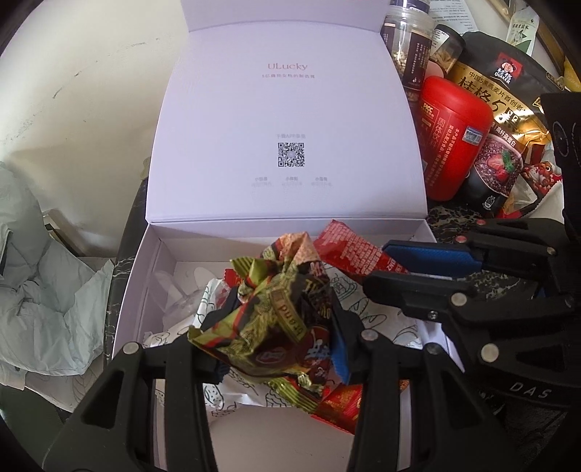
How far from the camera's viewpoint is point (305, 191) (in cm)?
15.2

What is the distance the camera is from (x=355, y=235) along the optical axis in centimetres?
12.0

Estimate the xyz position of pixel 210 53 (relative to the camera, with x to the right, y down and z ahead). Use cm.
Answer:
(-7.1, -17.4, 15.7)

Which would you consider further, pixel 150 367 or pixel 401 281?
pixel 401 281

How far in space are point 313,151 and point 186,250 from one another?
0.130m

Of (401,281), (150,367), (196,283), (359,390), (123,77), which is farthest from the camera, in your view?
(123,77)

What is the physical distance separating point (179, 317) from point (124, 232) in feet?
0.459

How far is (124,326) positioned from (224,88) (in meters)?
0.194

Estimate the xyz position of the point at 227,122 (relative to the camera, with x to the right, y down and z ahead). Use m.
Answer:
(-0.043, -0.084, 0.153)

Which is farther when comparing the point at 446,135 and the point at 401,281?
the point at 446,135

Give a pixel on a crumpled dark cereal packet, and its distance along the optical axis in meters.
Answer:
(275, 312), 0.066 meters

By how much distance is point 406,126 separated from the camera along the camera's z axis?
157mm

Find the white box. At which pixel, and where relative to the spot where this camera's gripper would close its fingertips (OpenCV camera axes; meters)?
(145, 275), offset (-0.101, -0.003, 0.008)

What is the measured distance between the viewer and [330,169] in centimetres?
15.3

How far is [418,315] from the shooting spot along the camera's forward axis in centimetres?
7.8

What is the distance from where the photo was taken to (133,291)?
122 mm

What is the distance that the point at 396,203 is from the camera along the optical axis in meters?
0.155

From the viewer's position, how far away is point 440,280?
7.7 centimetres

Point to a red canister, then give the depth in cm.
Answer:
(450, 142), 18.4 cm

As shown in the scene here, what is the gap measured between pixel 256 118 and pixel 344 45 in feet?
0.430
